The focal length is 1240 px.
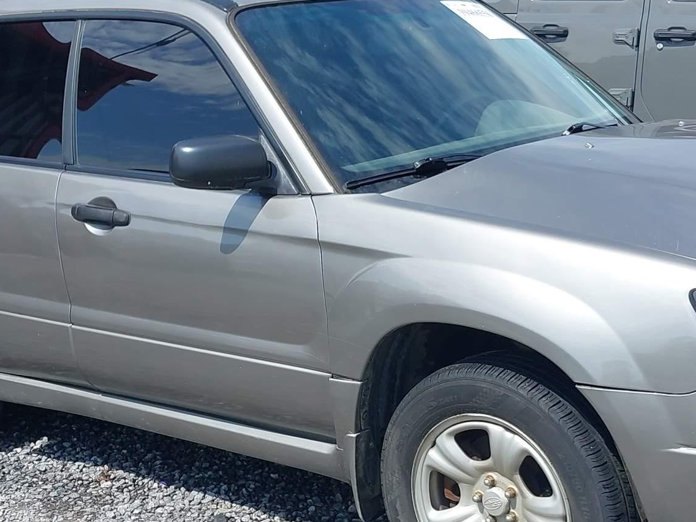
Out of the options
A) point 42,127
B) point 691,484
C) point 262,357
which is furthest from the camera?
point 42,127

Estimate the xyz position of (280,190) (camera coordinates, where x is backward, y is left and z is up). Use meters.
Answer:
(-3.72, 0.20, 0.21)

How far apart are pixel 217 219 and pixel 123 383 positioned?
0.80m

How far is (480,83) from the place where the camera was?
431 centimetres

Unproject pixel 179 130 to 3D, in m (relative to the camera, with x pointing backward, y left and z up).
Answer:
(-4.07, 0.55, 0.42)

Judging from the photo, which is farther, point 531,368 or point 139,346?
point 139,346

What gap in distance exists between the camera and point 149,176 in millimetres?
4109

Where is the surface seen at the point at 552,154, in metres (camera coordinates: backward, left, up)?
(-3.79, -0.63, 0.33)

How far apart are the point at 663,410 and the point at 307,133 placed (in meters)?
1.40

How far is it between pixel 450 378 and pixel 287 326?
1.94 ft

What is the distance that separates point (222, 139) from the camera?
12.0 ft

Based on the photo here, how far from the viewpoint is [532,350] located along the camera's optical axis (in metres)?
3.31

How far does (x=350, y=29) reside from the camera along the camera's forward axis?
425cm

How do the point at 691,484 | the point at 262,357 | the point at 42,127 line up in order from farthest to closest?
the point at 42,127, the point at 262,357, the point at 691,484

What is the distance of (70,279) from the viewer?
4.32 m

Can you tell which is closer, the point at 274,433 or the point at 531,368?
the point at 531,368

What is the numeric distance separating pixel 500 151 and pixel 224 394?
3.84ft

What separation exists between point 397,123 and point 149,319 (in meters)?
1.04

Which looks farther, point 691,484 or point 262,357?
point 262,357

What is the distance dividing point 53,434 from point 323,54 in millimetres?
2318

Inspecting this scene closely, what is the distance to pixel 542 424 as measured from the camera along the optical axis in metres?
3.18

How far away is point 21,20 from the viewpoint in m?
4.68

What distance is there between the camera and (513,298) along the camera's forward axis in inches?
125
